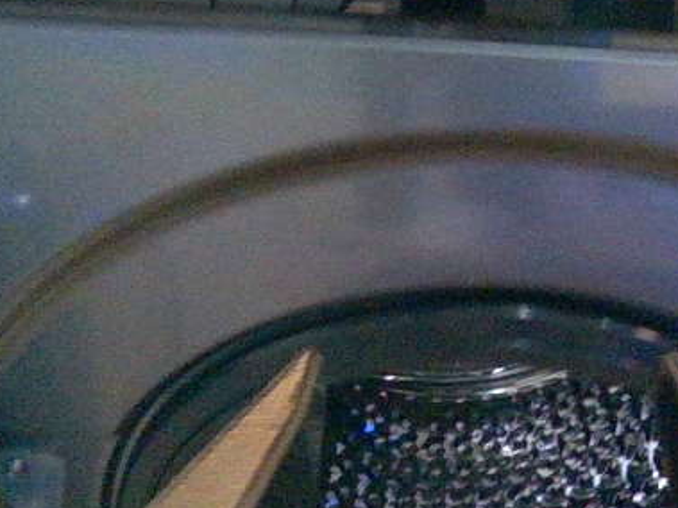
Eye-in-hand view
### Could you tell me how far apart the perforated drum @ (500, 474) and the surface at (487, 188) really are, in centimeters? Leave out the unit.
42.7

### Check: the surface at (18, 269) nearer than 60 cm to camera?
Yep.

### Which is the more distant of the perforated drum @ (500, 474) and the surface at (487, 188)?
perforated drum @ (500, 474)

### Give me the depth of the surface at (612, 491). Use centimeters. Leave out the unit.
56.4

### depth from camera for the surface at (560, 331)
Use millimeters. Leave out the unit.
254

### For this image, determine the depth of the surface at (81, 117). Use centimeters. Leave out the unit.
22.9

